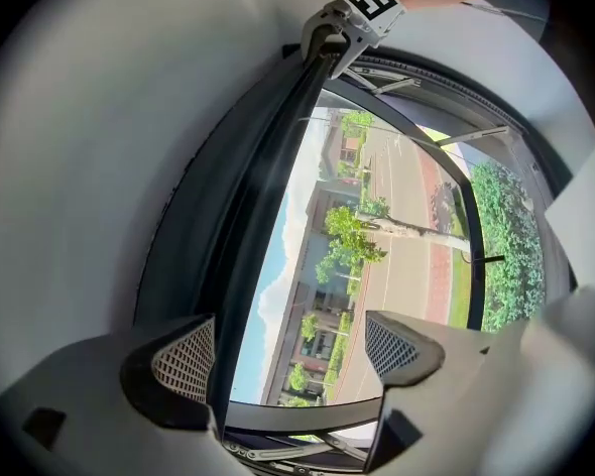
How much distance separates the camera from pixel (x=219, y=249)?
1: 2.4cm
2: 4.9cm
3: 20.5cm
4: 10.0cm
4
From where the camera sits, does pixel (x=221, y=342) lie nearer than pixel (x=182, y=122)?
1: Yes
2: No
1
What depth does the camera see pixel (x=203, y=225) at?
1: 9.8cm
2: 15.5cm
1
